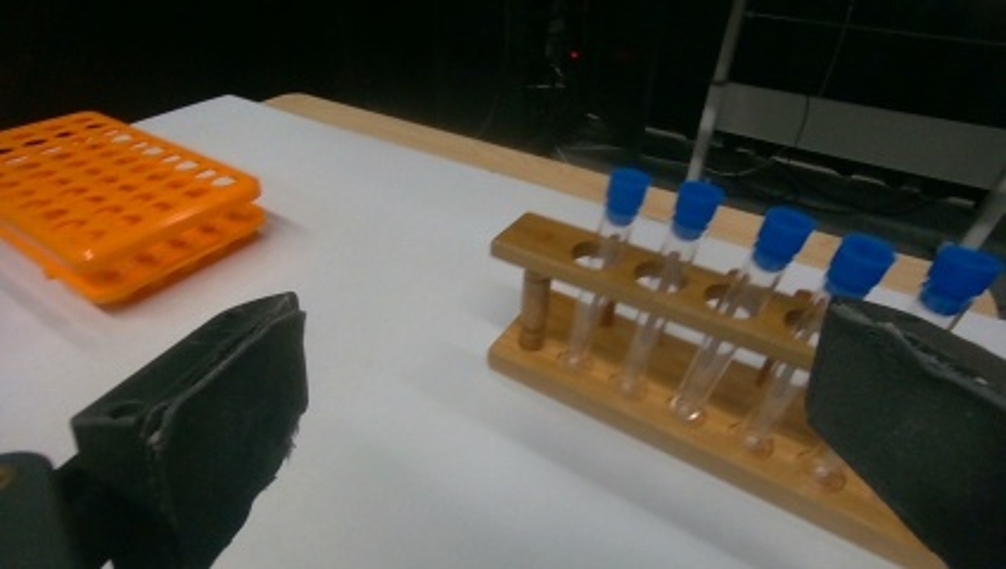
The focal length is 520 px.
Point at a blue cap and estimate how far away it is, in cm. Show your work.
Position in the image: (786, 226)
Opposite edges: (765, 269), (795, 209)
Size in the image = sqrt((795 - 765)**2 + (269 - 209)**2) = 67 px
Real size ~ 2.3 cm
Distance = focal length * real size / size in the image = 520 * 2.3 / 67 = 17.9 cm
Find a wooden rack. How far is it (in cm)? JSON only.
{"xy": [539, 243], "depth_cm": 23.7}
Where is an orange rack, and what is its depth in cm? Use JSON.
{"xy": [124, 209], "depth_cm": 32.7}
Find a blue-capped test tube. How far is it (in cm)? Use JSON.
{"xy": [629, 181], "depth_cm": 20.2}
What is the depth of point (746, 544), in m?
0.214
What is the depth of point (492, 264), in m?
0.369
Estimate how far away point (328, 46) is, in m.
1.564
